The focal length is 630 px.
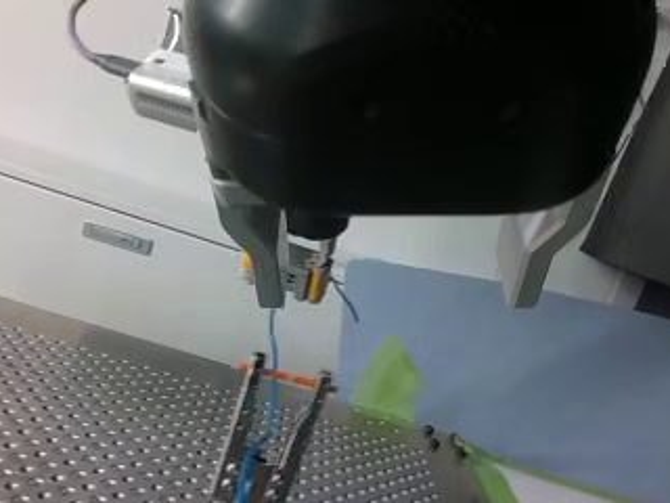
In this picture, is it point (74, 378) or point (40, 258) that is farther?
point (40, 258)

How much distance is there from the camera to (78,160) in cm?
126.2

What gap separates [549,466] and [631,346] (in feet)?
1.24

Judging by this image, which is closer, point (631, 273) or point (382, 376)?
point (382, 376)

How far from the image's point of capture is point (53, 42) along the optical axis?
4.103 ft

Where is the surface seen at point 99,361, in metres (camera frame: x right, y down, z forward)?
(-0.216, 0.101, 0.588)

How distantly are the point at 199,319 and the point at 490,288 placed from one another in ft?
1.71

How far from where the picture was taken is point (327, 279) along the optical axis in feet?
1.52

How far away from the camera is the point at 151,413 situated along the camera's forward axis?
526 millimetres

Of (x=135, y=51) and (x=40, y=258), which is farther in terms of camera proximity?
(x=135, y=51)

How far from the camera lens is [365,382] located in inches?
27.74

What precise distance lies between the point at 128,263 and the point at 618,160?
0.96 m

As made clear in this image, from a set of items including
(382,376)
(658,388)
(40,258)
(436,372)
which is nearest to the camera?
(382,376)

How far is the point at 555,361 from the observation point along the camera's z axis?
0.97 metres

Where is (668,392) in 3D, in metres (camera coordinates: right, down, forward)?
(0.505, 0.214, 0.952)

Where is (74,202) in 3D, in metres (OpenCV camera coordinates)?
(-0.443, -0.083, 1.096)

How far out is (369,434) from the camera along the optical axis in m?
0.62

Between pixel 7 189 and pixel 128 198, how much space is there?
7.62 inches

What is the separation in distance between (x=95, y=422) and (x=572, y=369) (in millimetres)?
723

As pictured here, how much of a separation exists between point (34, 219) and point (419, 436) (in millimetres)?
787

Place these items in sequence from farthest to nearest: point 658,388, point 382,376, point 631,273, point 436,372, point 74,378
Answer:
point 631,273, point 658,388, point 436,372, point 382,376, point 74,378

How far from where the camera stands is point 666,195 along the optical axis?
1182 millimetres

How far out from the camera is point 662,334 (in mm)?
1107
